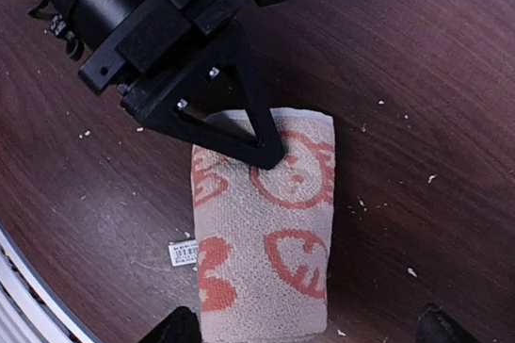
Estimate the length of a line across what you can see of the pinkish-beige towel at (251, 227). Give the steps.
True size ≈ 7.4 cm
Edges: (195, 227), (330, 227)
Size in pixels = 330 - 195 = 135 px
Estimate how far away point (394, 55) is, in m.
0.239
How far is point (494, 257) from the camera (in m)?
0.207
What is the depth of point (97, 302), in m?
0.190
